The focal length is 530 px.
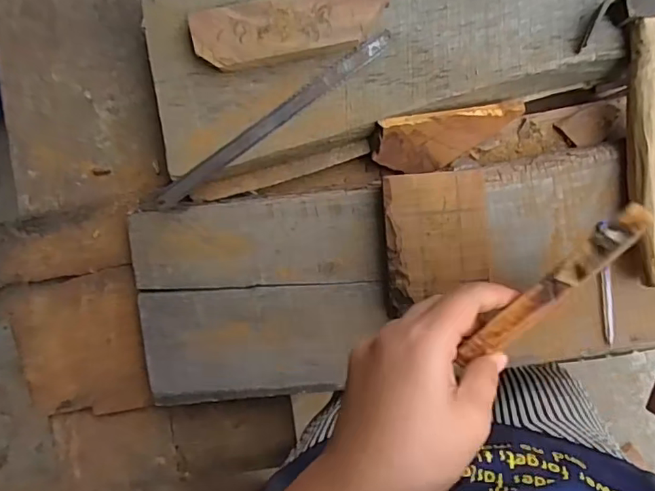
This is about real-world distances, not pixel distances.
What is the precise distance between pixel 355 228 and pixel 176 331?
23.0cm

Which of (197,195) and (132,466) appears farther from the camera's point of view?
(132,466)

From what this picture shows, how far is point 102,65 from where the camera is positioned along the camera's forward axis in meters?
0.65

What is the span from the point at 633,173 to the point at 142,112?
1.815 feet

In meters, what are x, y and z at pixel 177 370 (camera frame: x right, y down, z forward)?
(-0.166, 0.139, 0.601)

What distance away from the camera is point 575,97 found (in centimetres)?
63.2

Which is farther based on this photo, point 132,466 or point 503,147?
point 132,466

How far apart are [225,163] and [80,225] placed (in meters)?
0.20

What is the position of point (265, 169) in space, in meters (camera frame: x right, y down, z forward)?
(-0.068, -0.084, 0.596)

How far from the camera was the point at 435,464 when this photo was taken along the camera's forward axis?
245mm

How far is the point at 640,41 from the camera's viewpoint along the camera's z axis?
0.52 metres

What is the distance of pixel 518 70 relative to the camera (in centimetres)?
55.2

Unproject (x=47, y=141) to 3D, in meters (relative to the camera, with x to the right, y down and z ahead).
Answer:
(-0.332, -0.123, 0.654)

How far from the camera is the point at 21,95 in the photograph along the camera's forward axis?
0.66 m

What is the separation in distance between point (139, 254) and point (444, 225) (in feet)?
1.11

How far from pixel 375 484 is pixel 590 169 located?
0.45 m

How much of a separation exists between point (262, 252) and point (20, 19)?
1.321ft

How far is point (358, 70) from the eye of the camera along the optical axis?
0.56m

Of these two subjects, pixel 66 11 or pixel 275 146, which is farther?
pixel 66 11

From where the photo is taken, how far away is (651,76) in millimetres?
516

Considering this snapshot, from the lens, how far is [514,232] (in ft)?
1.88
